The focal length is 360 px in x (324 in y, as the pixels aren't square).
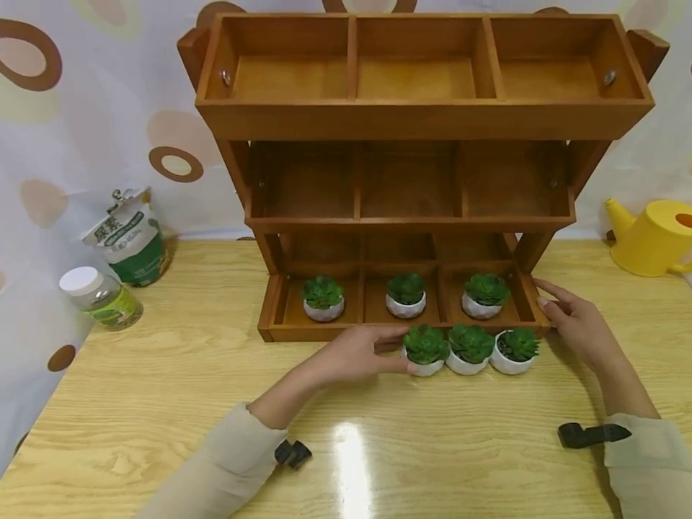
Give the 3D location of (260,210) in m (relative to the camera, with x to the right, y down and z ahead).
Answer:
(-0.113, -0.073, 0.488)

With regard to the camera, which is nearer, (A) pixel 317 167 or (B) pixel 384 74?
(B) pixel 384 74

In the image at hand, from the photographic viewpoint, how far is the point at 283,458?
15.47 inches

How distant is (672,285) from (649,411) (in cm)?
34.7

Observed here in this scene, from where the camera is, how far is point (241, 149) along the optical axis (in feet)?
1.47

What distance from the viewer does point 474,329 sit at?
48.2 cm

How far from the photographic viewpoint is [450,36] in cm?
38.0

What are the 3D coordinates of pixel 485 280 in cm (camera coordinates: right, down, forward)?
(21.6, 3.5, 53.5)

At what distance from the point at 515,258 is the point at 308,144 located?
1.255ft

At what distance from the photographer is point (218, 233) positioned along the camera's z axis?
0.71 metres

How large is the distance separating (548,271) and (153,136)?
0.67 m

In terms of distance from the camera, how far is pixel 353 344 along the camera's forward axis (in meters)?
0.43

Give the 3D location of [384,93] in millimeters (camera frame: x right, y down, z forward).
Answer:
(41, -192, 369)

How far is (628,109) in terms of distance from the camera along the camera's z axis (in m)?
0.29

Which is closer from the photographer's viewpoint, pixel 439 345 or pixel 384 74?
pixel 384 74

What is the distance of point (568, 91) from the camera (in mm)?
356

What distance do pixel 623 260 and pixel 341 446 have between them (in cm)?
59.3

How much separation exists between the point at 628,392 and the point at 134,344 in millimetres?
667

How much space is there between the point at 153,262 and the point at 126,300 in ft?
0.29

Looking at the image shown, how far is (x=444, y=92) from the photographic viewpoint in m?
0.36
